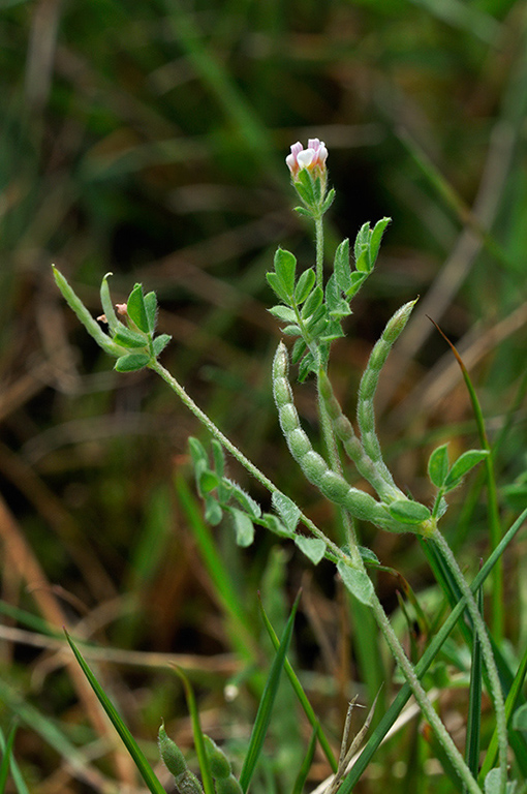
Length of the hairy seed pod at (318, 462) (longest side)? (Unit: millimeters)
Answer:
A ruler laid along the hairy seed pod at (318, 462) would read about 17 mm.
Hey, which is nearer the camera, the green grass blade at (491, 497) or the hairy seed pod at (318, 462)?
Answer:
In the depth comparison of the green grass blade at (491, 497) and the hairy seed pod at (318, 462), the closer one is the hairy seed pod.
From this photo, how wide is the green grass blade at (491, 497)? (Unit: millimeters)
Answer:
The true width of the green grass blade at (491, 497) is 1 mm.
